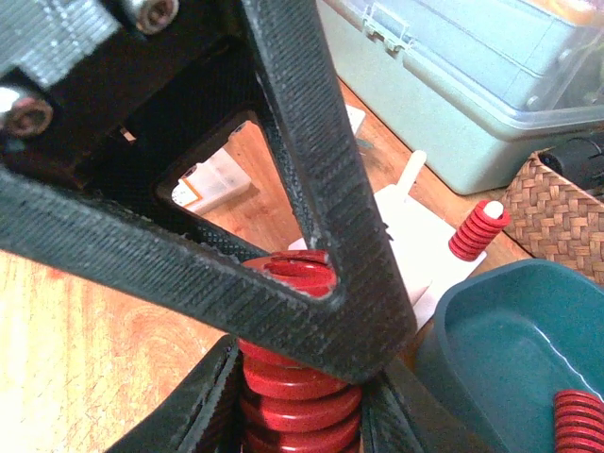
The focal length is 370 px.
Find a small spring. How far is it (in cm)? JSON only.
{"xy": [475, 231], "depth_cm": 31.8}
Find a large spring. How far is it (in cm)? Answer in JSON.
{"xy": [297, 401], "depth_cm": 7.4}
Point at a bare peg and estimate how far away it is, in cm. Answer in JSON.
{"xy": [412, 172], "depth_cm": 34.8}
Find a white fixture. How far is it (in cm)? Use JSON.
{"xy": [415, 241], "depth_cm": 34.7}
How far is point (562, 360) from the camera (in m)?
0.29
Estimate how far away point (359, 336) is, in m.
0.06
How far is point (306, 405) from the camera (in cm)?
7.4
